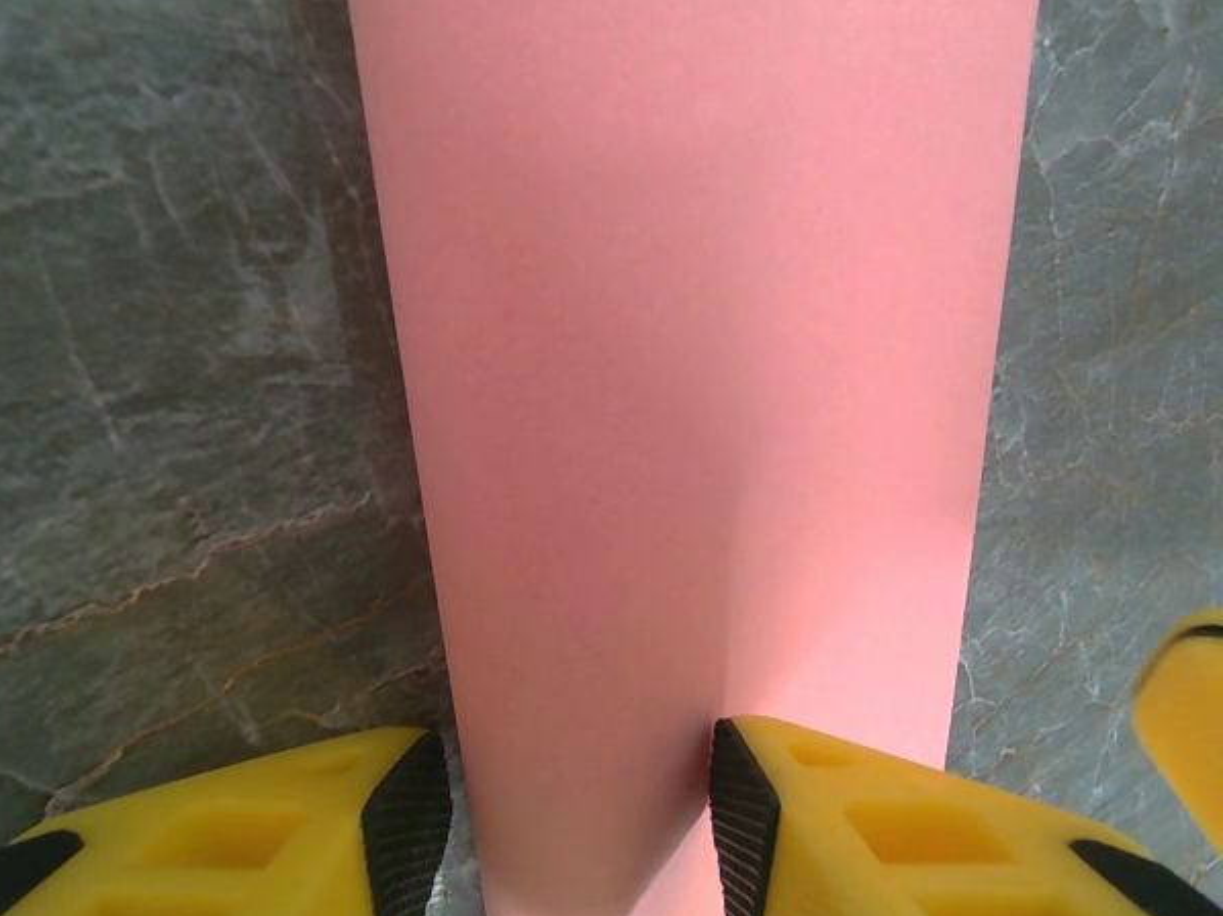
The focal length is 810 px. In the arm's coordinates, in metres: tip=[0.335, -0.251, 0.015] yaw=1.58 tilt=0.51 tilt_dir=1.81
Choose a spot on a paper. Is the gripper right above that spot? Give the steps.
Paper: at (692, 371)
Where the gripper would land: (568, 751)
Gap right in the picture ~ 0.012 m
Gap up in the picture ~ 0.044 m
Picture right, in the arm's axes = (cos(yaw), sin(yaw)) = (cos(1.58), sin(1.58)) = (-0.009, 1.000)
Picture up, in the arm's axes = (-sin(yaw), cos(yaw)) = (-1.000, -0.009)
Move = gap right * picture right + gap up * picture up = 0.012 * (-0.009, 1.000) + 0.044 * (-1.000, -0.009) = (-0.044, 0.012) m
Target = tip + move = (0.335, -0.251) + (-0.044, 0.012) = (0.291, -0.239) m
Distance to move = sqrt((-0.044)**2 + 0.012**2) = 0.046 m
Lined up (within 0.02 m)? 0.046 >= 0.02, so no
